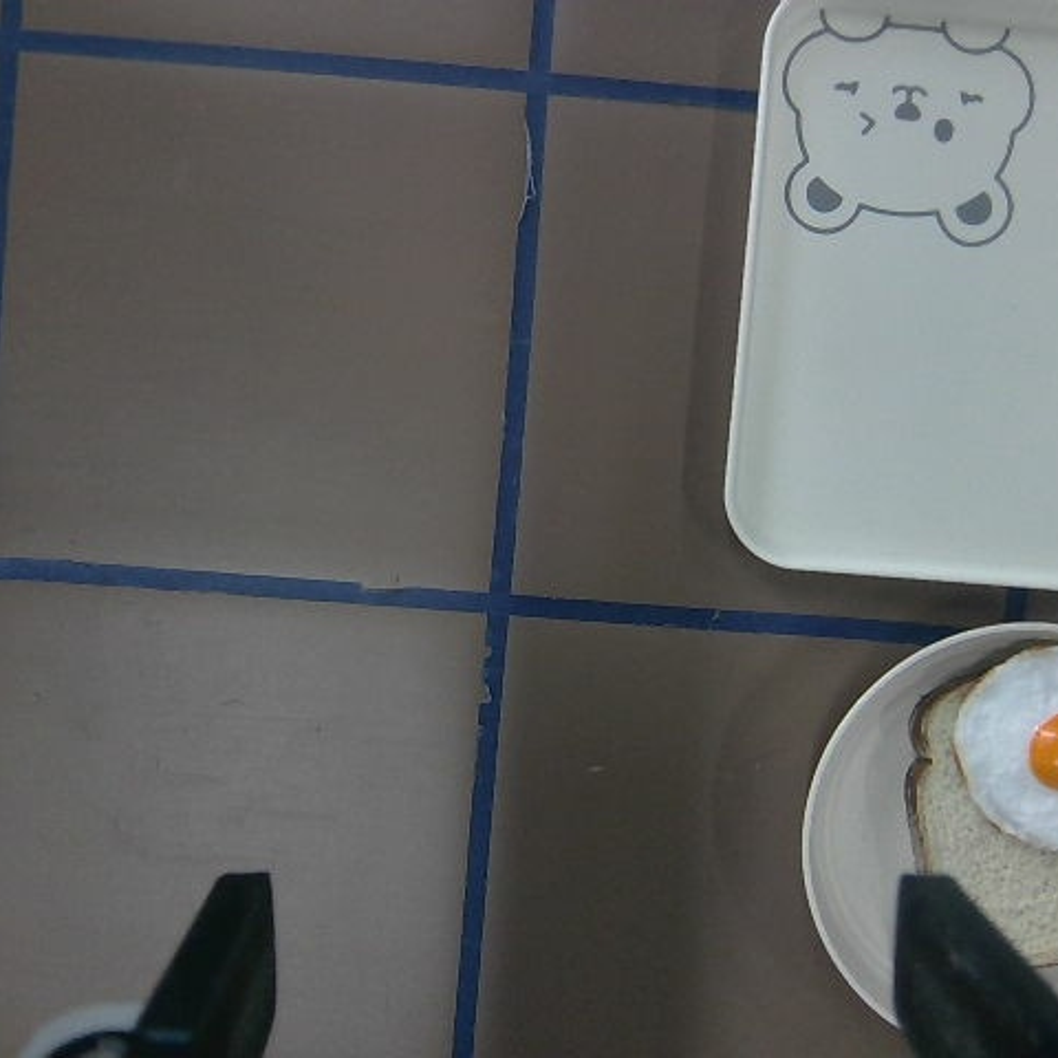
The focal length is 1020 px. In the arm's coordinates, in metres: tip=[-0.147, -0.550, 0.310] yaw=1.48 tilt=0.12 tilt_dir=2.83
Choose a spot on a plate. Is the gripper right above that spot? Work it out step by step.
Plate: at (856, 849)
Where the gripper would land: (512, 662)
Gap right in the picture ≈ 0.158 m
Gap up in the picture ≈ -0.090 m
Picture right, in the arm's axes = (cos(yaw), sin(yaw)) = (cos(1.48), sin(1.48)) = (0.091, 0.996)
Picture up, in the arm's axes = (-sin(yaw), cos(yaw)) = (-0.996, 0.091)
Move = gap right × picture right + gap up × picture up = 0.158 × (0.091, 0.996) + (-0.090) × (-0.996, 0.091) = (0.104, 0.149) m
Target = tip + move = (-0.147, -0.550) + (0.104, 0.149) = (-0.043, -0.401) m
Length of the move = √(0.104² + 0.149²) = 0.182 m
Lined up (within 0.02 m)? 0.182 ≥ 0.02, so no
